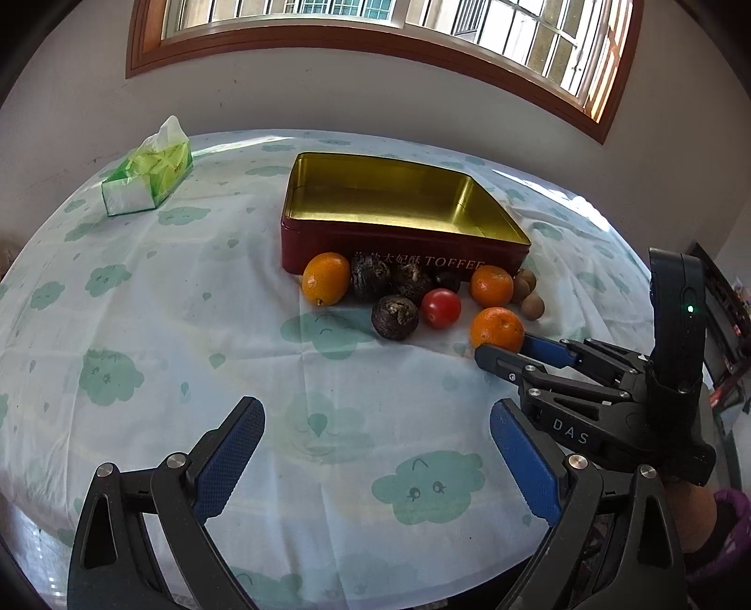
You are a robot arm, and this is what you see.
Operator: Grasp planning: width of the dark fruit located at 394,318?
[A] 0.033 m
[B] 0.063 m
Robot: [A] 0.033 m
Operator: Compared to 0.02 m, is the small orange located at 327,274 wider?
[A] No
[B] Yes
Robot: [B] Yes
Operator: How wide is the red tomato, for grasping purposes?
[A] 0.031 m
[B] 0.016 m
[C] 0.005 m
[D] 0.009 m
Robot: [A] 0.031 m
